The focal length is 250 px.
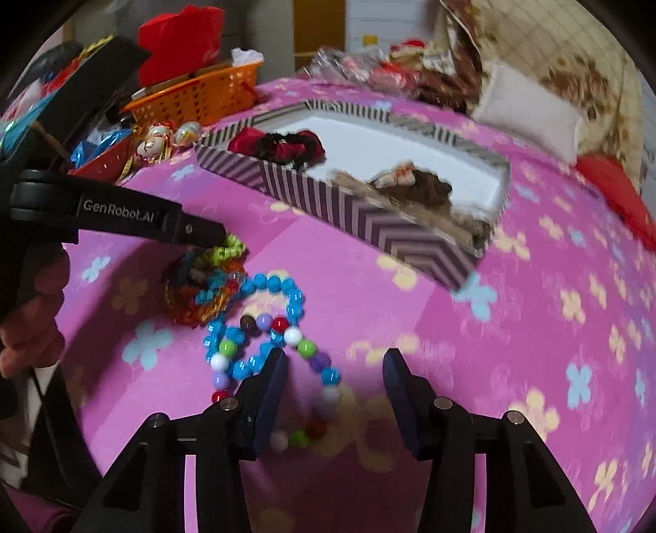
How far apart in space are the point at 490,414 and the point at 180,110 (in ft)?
1.954

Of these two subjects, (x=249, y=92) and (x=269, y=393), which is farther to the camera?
(x=249, y=92)

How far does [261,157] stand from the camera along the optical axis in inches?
8.61

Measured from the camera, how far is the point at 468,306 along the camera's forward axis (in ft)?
0.479

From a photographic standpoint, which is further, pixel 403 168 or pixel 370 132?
pixel 370 132

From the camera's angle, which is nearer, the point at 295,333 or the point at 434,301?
the point at 295,333

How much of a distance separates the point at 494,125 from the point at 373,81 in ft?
1.436

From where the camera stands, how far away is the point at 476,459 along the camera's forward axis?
0.092 m

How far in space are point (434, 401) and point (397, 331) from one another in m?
0.066

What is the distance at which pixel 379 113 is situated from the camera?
294 mm

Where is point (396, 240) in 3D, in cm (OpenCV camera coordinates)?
(4.2, -3.3, 15.5)

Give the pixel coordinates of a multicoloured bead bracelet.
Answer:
(304, 349)

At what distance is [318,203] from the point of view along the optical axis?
17.9 centimetres

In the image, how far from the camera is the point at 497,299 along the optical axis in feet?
0.489

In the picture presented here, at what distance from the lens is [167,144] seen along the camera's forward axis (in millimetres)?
306

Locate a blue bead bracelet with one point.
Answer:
[283, 287]

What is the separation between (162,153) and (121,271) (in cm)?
26.8

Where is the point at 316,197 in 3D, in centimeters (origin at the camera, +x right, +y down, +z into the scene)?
(-1.0, -6.8, 17.4)

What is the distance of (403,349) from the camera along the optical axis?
0.428 feet
